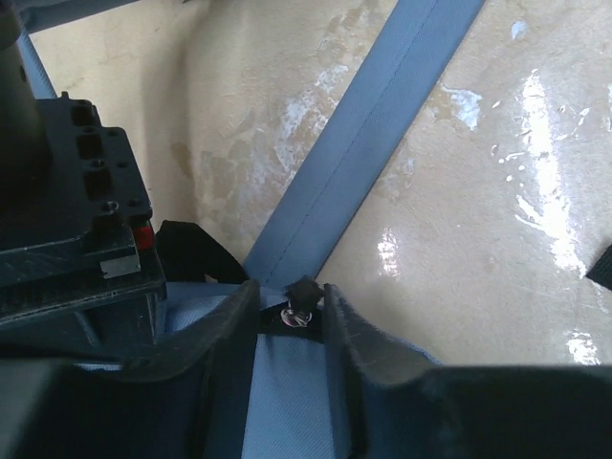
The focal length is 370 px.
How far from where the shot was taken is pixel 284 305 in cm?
20.2

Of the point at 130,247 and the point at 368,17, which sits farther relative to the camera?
the point at 368,17

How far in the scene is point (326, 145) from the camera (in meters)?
0.224

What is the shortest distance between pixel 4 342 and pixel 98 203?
59 mm

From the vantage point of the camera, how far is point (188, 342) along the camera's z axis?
8.7 centimetres

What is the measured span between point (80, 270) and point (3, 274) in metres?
0.018

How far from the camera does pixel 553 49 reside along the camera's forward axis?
189mm

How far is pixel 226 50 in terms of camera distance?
0.861ft

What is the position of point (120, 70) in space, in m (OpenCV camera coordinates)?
(-0.155, -0.131, 0.298)

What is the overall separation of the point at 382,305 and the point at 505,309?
0.062 metres

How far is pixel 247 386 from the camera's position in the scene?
0.116 metres

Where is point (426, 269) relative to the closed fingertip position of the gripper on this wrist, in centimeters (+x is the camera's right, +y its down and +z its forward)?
(6.9, -0.5, 5.2)

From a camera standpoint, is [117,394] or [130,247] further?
[130,247]

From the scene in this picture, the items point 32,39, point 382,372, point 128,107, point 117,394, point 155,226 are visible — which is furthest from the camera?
point 32,39

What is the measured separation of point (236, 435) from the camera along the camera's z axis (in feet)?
0.328

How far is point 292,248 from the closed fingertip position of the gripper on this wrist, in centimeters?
7.6

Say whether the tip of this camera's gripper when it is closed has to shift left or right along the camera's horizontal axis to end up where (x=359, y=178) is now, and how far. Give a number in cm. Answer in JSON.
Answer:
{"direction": "right", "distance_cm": 3.5}

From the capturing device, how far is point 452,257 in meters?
0.196

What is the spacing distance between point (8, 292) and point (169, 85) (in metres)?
0.225

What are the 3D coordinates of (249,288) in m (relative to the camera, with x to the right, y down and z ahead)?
(-0.023, 0.021, 0.138)

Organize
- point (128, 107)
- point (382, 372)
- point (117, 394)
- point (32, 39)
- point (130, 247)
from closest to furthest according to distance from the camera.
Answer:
point (117, 394)
point (382, 372)
point (130, 247)
point (128, 107)
point (32, 39)

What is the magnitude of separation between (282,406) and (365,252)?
0.332 ft

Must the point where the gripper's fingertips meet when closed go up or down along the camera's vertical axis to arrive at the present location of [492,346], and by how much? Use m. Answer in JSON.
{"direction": "down", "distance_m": 0.033}

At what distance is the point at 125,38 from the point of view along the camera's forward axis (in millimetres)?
300

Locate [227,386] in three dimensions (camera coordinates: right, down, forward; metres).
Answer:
(-0.020, 0.036, 0.086)

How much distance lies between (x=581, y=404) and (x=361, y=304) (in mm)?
181

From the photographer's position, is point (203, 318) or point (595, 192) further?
point (595, 192)
